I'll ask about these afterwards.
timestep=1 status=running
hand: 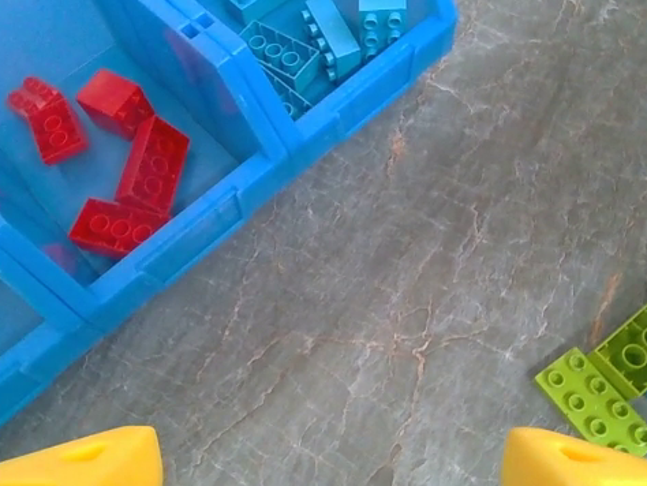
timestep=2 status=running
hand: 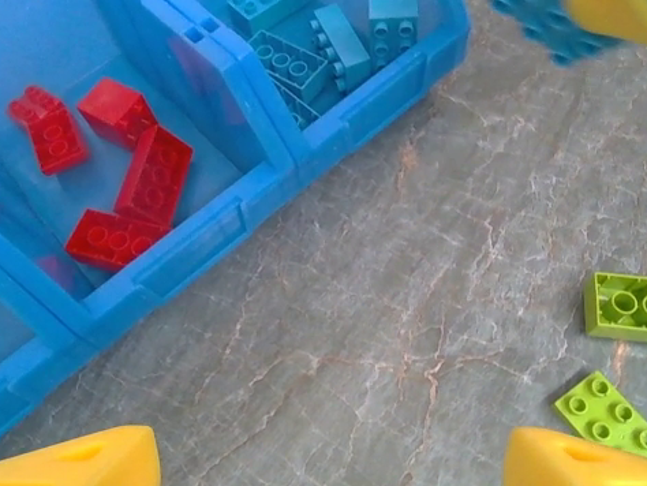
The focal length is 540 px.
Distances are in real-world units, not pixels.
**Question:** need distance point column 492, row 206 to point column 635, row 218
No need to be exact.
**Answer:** 9 cm

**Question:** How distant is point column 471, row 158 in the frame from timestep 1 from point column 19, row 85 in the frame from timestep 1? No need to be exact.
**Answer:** 35 cm

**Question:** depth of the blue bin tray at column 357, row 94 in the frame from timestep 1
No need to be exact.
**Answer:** 34 cm

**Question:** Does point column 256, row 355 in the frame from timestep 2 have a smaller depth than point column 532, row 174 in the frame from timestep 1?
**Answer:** yes

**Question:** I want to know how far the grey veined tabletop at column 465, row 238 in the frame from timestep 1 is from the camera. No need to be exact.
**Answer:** 35 cm

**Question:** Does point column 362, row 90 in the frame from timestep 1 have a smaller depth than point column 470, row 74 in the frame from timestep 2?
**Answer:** yes

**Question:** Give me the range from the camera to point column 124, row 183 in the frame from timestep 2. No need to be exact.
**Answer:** 35 cm

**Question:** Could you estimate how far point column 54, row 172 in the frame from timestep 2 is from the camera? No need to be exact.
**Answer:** 37 cm

